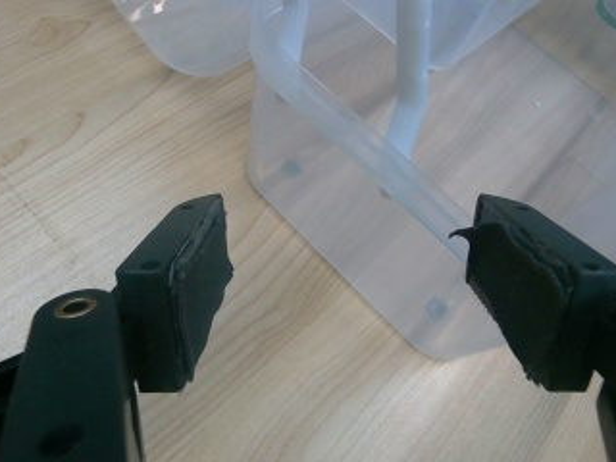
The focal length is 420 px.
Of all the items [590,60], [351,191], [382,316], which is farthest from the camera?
[590,60]

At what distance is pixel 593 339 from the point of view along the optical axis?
0.07 meters

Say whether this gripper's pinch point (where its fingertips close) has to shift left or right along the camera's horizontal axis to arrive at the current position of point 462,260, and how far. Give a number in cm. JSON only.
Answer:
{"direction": "right", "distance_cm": 4.4}

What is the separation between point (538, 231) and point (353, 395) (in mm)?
154

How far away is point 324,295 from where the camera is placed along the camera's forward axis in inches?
9.09

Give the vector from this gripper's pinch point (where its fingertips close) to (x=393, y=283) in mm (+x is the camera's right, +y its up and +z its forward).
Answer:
(29, -18, 90)

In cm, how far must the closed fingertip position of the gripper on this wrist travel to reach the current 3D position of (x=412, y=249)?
7.2

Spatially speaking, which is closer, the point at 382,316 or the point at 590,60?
the point at 382,316

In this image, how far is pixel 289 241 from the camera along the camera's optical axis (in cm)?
24.1

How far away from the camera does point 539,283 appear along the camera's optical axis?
0.08 meters

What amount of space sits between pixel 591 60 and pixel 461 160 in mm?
213

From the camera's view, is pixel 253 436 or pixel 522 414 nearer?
pixel 253 436

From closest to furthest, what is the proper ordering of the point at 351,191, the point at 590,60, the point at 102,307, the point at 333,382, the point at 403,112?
the point at 102,307 < the point at 403,112 < the point at 351,191 < the point at 333,382 < the point at 590,60

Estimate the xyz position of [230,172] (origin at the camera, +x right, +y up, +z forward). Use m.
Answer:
(-0.046, 0.035, 0.252)

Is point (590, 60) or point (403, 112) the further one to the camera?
point (590, 60)

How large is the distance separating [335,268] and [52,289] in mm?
143

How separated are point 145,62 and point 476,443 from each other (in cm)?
30.0

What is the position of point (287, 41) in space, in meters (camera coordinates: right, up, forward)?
(-0.008, 0.073, 0.161)

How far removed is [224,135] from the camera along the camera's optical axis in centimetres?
26.3

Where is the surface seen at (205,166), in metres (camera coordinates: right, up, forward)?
(-0.061, 0.038, 0.251)

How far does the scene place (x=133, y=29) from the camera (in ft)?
0.93

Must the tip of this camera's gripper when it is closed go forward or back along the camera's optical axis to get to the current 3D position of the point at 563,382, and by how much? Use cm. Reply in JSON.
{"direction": "back", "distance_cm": 3.7}

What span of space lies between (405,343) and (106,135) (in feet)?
0.68

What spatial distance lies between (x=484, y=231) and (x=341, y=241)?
0.12 metres

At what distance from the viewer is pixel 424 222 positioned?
0.495 ft

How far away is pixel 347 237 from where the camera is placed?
209 mm

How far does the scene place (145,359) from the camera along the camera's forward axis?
77 millimetres
